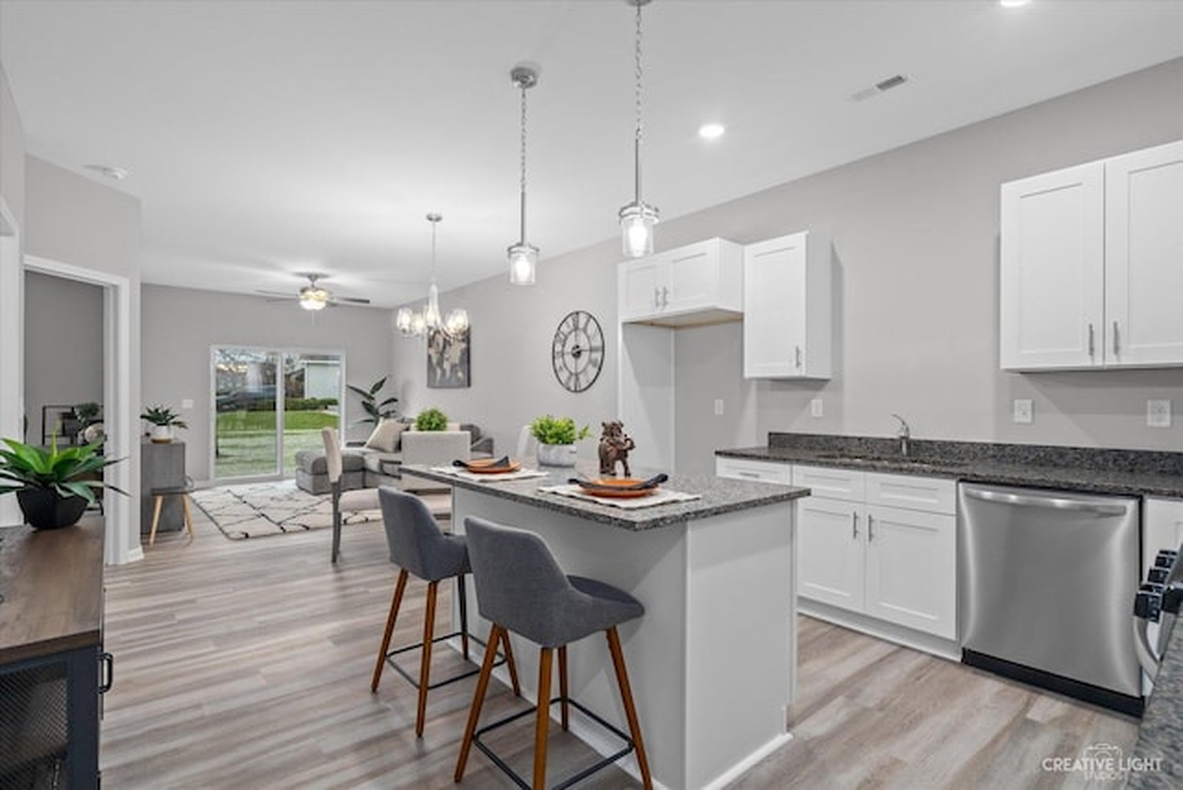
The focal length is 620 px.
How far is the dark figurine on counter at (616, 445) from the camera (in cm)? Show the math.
Endpoints: (619, 420), (611, 476)
Physical size ≈ 22.0 cm
Apparent size = sqrt((619 - 611)^2 + (476 - 420)^2) = 57 px
Distance = focal length * physical size / apparent size = 620 * 22.0 / 57 = 239.3 cm
